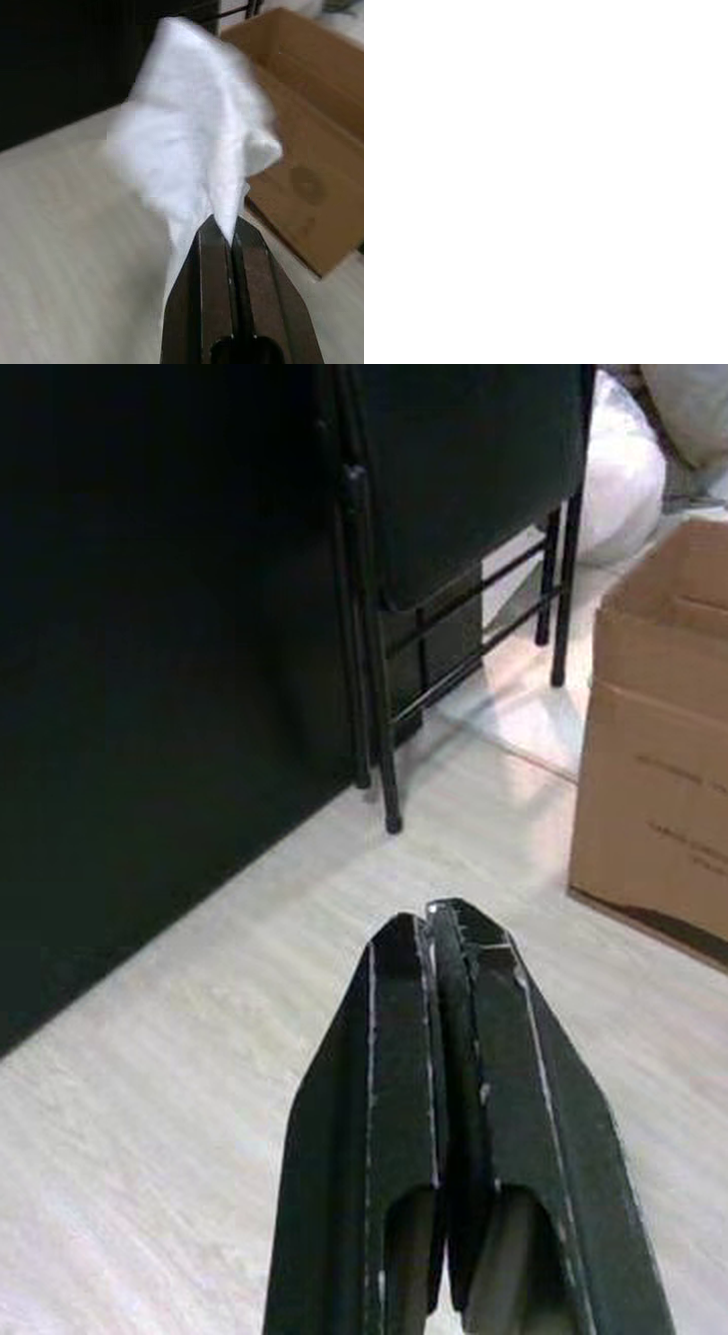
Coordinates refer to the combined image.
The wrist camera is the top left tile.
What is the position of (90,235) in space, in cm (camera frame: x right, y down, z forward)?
(-23.0, 13.4, 92.0)

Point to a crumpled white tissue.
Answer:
(198, 143)

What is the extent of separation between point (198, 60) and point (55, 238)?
2.874 ft

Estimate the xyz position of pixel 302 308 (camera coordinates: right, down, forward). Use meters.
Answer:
(0.024, 0.025, 0.070)

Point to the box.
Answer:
(345, 120)

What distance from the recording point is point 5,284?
0.859 metres

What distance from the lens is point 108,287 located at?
0.851 meters

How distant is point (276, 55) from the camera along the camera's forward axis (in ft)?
2.727

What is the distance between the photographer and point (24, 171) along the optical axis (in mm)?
1030

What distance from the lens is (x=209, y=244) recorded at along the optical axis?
0.082m

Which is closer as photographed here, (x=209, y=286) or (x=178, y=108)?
(x=209, y=286)

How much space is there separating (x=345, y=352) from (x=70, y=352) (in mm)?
601

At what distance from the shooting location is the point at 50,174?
3.362 ft

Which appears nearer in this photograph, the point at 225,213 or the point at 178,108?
the point at 225,213

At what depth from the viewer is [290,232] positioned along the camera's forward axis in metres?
0.820

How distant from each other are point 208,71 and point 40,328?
83.6 cm

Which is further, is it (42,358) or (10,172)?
(10,172)

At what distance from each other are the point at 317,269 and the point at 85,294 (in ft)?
1.759

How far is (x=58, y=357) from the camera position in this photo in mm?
774
